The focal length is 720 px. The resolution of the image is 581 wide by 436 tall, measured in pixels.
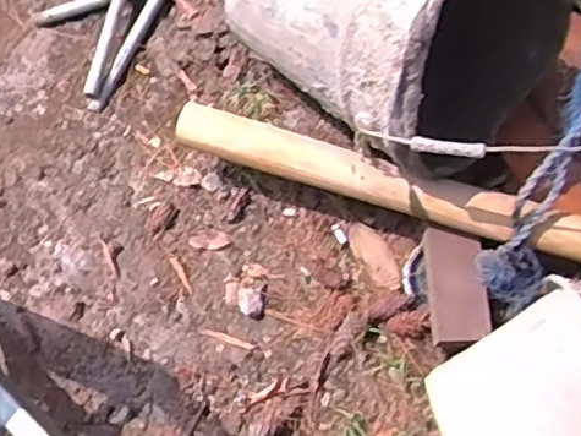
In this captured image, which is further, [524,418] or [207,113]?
[207,113]

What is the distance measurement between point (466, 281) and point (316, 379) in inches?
9.12

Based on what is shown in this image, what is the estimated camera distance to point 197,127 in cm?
93.9

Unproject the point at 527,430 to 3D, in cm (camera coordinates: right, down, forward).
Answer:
(23.7, 21.2, 72.2)

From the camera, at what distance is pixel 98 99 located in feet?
3.581

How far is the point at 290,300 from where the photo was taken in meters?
0.985

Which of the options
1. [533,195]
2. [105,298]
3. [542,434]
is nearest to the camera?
[542,434]

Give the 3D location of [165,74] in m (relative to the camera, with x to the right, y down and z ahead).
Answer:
(-0.191, -0.220, 1.110)

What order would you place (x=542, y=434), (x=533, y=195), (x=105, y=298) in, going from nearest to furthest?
1. (x=542, y=434)
2. (x=533, y=195)
3. (x=105, y=298)

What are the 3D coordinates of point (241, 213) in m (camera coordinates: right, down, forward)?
(-0.069, -0.006, 1.028)

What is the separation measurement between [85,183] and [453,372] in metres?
0.582

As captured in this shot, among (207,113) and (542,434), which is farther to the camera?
(207,113)

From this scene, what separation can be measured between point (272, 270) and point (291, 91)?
270mm

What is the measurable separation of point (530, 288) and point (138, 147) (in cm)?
58.3

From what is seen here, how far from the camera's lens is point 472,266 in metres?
0.926

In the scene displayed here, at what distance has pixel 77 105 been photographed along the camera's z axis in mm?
1103

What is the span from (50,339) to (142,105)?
0.367 m

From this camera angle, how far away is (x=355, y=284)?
0.989m

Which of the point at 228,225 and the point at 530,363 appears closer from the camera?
the point at 530,363

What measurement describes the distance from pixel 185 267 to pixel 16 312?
0.781ft

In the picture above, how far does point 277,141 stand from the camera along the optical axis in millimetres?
948

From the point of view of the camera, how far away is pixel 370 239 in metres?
1.015

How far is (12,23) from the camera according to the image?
117.3 cm
